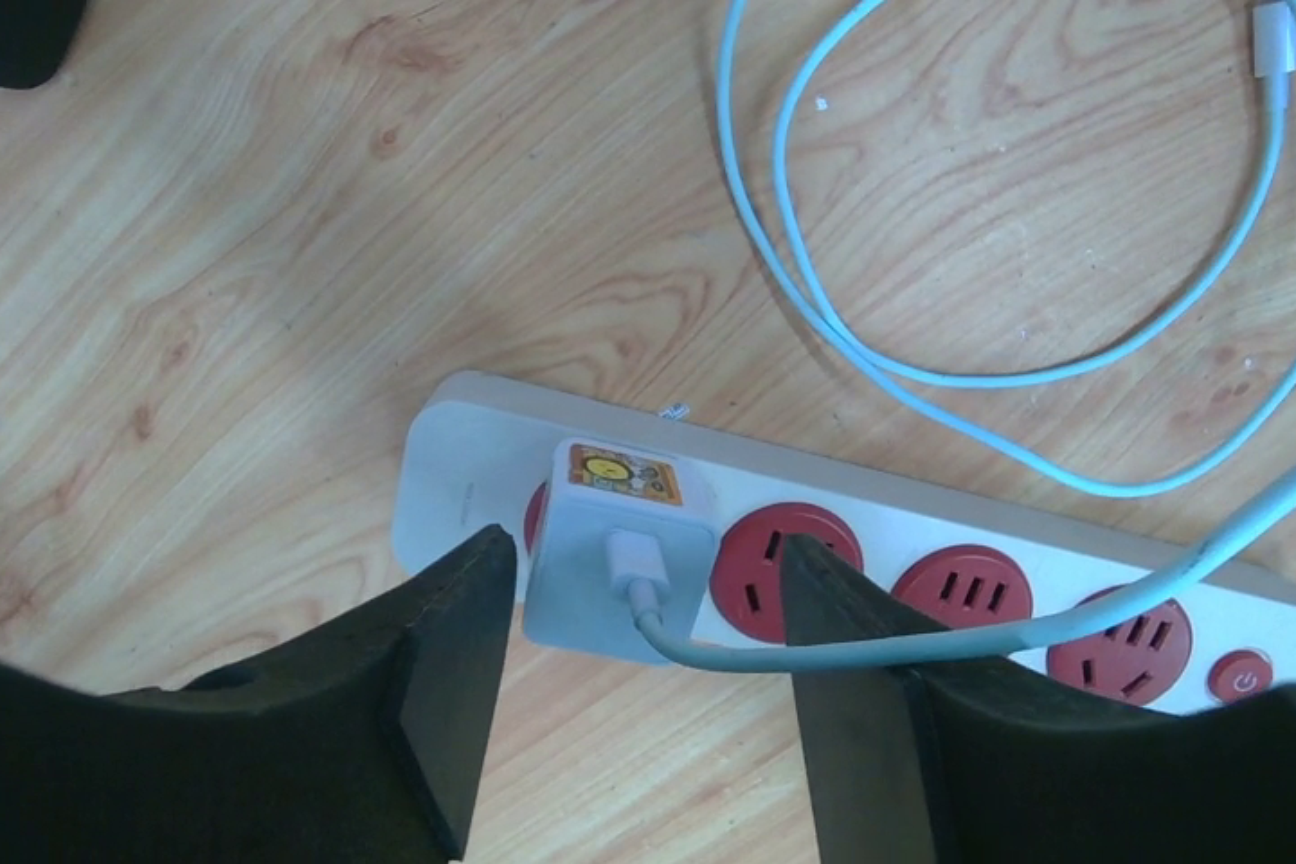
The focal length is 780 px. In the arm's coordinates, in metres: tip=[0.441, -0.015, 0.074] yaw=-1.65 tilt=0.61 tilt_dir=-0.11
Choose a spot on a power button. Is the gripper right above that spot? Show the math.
Power button: at (1251, 665)
Where the gripper would land: (649, 536)
Gap right in the picture: about 0.156 m
Gap up in the picture: about -0.048 m
Picture right, in the arm's axes = (cos(yaw), sin(yaw)) = (cos(-1.65), sin(-1.65)) = (-0.079, -0.997)
Picture up, in the arm's axes = (-sin(yaw), cos(yaw)) = (0.997, -0.079)
Move = gap right * picture right + gap up * picture up = 0.156 * (-0.079, -0.997) + (-0.048) * (0.997, -0.079) = (-0.060, -0.152) m
New position = tip + move = (0.441, -0.015) + (-0.060, -0.152) = (0.381, -0.167) m
Length of the move = sqrt((-0.060)^2 + (-0.152)^2) = 0.163 m
Lined up (within 0.02 m)? 0.163 >= 0.02, so no
